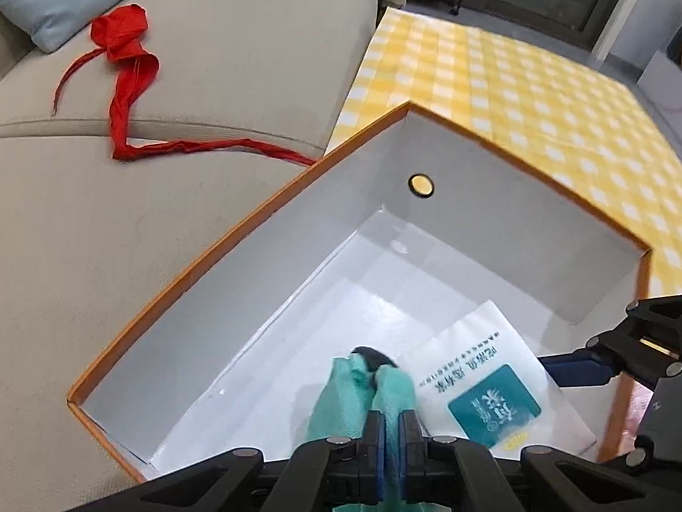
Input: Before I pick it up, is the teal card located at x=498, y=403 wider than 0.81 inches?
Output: yes
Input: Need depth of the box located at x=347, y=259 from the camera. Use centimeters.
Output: approx. 34.9 centimeters
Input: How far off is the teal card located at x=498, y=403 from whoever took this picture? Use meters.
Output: approx. 0.210 meters
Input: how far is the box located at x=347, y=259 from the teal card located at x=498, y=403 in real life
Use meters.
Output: approx. 0.189 meters
